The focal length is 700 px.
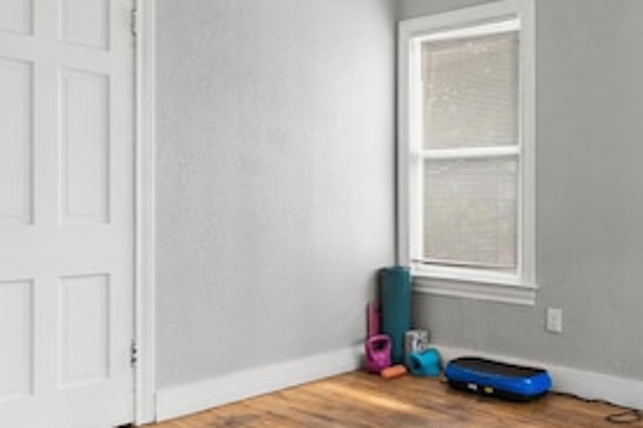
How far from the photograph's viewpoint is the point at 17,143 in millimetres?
3067

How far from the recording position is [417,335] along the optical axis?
440 cm

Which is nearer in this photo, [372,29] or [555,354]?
[555,354]

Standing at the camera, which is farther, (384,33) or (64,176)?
(384,33)

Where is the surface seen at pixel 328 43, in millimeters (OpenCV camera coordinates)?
(61, -1035, 4299)

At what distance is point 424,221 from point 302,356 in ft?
3.99

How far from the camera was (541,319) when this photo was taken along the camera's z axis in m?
3.91

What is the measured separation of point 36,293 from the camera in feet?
10.3

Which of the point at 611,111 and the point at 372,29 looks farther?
the point at 372,29

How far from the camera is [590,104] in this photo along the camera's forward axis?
3669 millimetres

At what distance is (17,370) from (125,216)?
2.61 feet

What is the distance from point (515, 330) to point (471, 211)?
794 mm

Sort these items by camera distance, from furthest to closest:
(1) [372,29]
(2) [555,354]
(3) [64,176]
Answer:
(1) [372,29]
(2) [555,354]
(3) [64,176]

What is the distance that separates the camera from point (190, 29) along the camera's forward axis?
3636 millimetres

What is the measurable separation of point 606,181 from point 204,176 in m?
2.11

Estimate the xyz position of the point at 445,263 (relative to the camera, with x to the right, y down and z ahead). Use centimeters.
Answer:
(82, 32, 451)

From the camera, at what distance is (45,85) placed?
3.14 m

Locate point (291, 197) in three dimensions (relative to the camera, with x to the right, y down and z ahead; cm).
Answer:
(-16, -9, 411)

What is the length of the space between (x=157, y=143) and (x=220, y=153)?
0.37 meters

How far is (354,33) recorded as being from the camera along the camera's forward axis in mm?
4442

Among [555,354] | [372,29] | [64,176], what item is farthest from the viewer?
[372,29]

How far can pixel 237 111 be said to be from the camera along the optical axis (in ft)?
12.6

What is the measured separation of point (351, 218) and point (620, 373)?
1.83 metres
